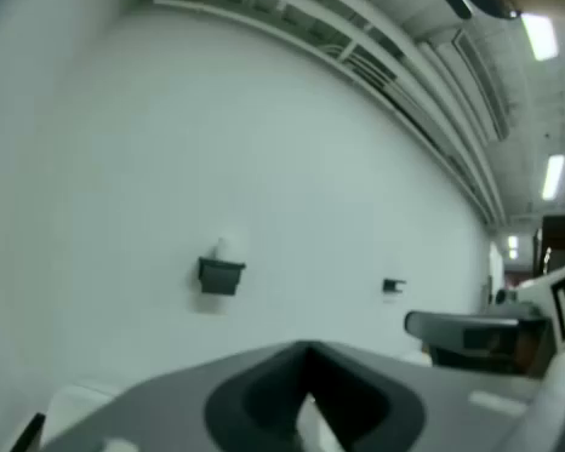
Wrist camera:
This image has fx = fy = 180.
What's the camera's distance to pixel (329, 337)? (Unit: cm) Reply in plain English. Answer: From the lens, pixel (329, 337) is about 87.6 cm away.
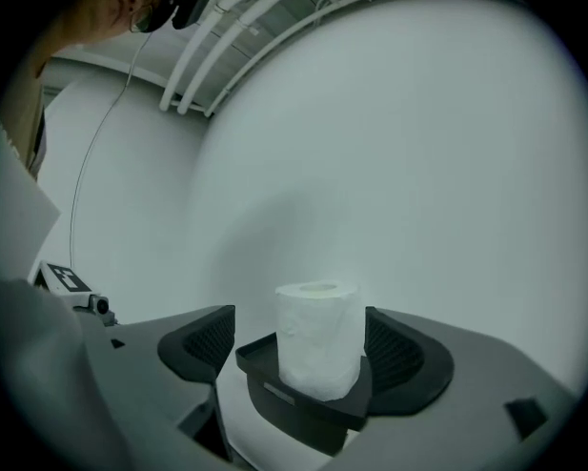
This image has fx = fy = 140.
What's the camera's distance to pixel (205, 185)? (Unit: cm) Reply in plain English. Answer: From the lens, pixel (205, 185) is about 63.4 cm away.
